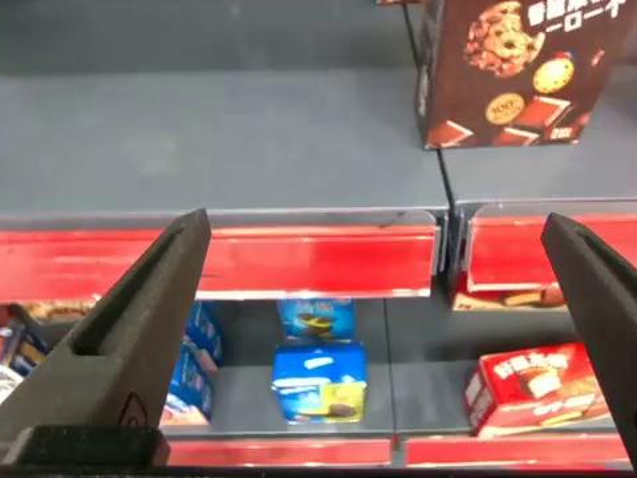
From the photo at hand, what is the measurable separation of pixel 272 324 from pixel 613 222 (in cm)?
48.7

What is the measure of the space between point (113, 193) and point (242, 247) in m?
0.08

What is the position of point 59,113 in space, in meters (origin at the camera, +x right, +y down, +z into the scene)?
(-0.168, -0.082, 0.293)

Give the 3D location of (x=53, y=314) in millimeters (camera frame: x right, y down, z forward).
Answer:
(-373, 106, 637)

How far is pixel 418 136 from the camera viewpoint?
25.2cm

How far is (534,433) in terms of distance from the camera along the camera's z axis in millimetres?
505

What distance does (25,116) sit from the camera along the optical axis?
293mm

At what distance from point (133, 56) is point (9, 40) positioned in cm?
11.1

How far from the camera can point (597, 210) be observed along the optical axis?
0.21m

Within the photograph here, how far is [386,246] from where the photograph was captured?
8.57 inches

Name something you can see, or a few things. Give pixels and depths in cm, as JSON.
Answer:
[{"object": "brown biscuit box", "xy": [518, 67], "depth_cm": 20.2}]

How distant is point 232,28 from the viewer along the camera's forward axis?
35.3 cm

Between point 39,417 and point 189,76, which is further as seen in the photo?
point 189,76

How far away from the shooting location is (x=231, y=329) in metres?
0.62

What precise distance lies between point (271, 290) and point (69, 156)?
0.14 meters

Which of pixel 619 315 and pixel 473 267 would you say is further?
pixel 473 267

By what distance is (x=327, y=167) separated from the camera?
24.1 cm

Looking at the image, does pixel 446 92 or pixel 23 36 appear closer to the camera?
pixel 446 92
